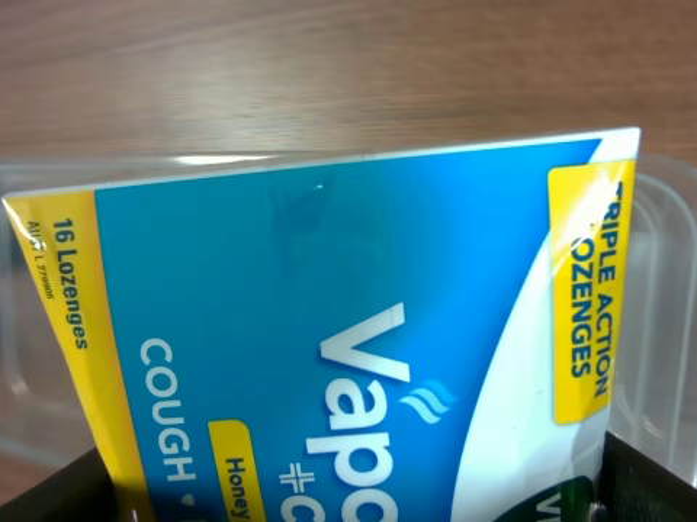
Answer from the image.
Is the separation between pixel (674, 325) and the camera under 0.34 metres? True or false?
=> True.
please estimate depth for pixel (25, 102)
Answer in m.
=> ~0.327 metres.
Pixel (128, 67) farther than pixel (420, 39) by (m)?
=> ~0.067 metres.
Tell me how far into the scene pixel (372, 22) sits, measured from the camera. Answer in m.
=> ~0.233 metres.
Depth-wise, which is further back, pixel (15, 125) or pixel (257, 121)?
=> Pixel (15, 125).
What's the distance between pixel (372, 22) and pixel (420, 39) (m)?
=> ~0.027 metres.
